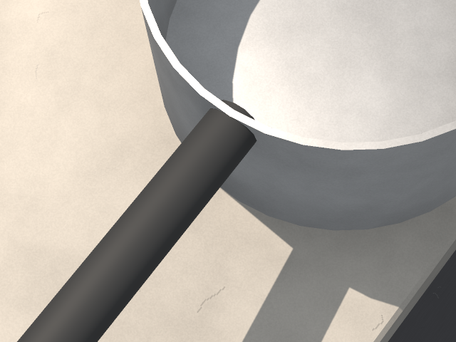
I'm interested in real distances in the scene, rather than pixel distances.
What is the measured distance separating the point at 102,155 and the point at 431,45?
0.15 metres

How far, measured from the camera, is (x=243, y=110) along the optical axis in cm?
55.2

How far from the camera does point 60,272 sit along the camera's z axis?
629 mm

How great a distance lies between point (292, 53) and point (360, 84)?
3.4 cm

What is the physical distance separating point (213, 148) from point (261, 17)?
141 mm

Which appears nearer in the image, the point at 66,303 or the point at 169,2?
the point at 66,303

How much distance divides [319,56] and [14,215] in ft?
0.50

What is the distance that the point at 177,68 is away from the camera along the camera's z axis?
1.830 ft

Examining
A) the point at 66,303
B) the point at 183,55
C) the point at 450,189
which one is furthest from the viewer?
the point at 183,55

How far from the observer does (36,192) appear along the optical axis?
64.3cm

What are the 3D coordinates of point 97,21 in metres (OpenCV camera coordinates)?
(-0.060, -0.069, 0.674)

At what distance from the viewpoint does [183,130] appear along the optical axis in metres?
0.62

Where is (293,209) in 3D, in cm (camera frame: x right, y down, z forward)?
(2.8, 1.6, 61.6)

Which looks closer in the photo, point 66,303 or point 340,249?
point 66,303

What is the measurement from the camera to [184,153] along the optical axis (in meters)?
0.54

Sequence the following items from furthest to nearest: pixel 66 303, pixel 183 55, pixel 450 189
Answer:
pixel 183 55
pixel 450 189
pixel 66 303

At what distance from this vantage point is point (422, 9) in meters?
0.67

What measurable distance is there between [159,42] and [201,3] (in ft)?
0.37

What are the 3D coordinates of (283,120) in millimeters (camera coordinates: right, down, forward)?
(24, -22, 648)

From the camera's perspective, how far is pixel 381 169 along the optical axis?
563mm

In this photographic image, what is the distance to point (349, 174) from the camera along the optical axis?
56.8cm

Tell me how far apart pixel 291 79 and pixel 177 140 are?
58 millimetres

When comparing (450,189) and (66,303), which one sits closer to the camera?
(66,303)
